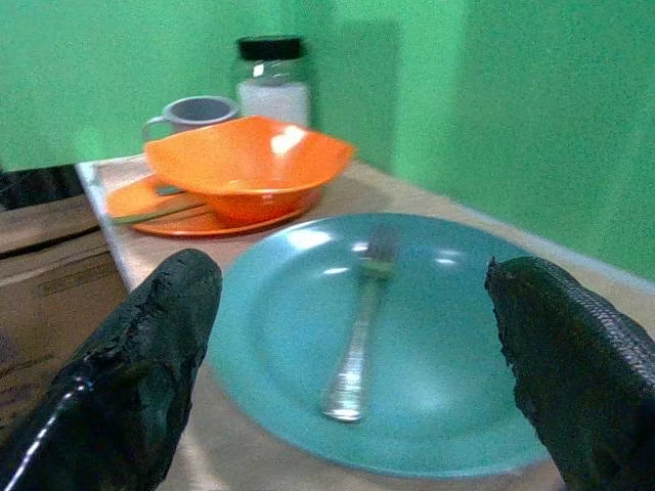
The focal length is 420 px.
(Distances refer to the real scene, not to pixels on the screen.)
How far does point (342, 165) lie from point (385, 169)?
0.156m

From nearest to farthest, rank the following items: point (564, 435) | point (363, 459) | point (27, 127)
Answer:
1. point (564, 435)
2. point (363, 459)
3. point (27, 127)

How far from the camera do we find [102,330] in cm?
6.5

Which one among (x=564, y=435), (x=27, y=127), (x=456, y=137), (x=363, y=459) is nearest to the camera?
(x=564, y=435)

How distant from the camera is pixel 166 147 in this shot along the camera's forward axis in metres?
0.382

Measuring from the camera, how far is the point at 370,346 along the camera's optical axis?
0.241 metres

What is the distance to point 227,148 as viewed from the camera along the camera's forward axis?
42.9 cm

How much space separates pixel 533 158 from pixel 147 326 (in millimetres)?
346

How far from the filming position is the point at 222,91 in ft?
1.995

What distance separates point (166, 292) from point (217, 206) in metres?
0.265

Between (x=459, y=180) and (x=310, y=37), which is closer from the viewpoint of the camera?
(x=459, y=180)

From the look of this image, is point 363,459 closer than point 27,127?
Yes

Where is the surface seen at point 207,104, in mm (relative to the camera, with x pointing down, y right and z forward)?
(-159, -140, 483)

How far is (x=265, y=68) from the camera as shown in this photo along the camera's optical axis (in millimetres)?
538

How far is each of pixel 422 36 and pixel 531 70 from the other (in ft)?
0.410

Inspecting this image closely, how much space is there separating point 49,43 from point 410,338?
56.4 cm

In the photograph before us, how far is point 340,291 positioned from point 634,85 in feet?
0.770

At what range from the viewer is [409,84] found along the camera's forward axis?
0.433 m

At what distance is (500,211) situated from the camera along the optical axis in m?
0.378

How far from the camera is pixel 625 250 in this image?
0.983ft

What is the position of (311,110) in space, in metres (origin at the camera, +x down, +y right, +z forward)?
(-0.187, -0.022, 0.595)

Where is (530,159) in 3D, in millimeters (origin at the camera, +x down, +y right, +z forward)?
(-68, 168, 341)

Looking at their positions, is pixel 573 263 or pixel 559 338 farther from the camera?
pixel 573 263
